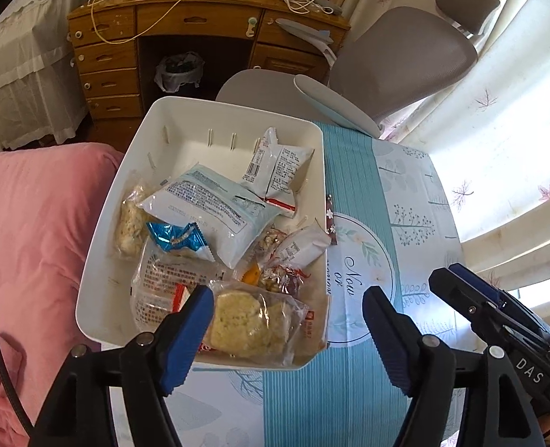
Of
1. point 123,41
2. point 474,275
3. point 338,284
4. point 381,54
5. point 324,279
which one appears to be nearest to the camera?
point 474,275

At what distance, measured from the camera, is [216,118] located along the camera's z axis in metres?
0.33

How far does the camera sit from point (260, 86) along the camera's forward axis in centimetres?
77.9

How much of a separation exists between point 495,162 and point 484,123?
92mm

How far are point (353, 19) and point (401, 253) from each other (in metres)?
0.94

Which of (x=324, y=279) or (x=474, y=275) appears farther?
(x=324, y=279)

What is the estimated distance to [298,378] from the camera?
268 millimetres

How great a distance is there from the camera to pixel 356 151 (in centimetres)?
45.9

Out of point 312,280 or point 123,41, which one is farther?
point 123,41

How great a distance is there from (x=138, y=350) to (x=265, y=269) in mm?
174

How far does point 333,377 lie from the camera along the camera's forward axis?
0.28 meters

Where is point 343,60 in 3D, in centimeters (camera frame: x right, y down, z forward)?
(23.7, -58.0, 72.5)

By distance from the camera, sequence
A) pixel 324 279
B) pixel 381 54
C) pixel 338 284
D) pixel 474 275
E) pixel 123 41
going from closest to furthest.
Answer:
1. pixel 474 275
2. pixel 324 279
3. pixel 338 284
4. pixel 381 54
5. pixel 123 41

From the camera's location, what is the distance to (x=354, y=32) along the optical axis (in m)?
0.72

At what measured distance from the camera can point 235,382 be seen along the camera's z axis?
25.0cm

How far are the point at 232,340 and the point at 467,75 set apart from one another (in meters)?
0.59

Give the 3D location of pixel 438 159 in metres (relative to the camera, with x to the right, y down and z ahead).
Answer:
(0.413, -0.164, 0.520)

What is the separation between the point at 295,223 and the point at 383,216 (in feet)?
0.56

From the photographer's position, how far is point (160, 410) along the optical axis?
0.05 meters

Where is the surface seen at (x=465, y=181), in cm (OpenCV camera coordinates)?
(43.3, -9.8, 44.4)

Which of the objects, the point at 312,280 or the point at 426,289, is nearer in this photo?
the point at 312,280

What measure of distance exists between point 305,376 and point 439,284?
0.22 meters

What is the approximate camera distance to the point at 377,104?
56.7 centimetres
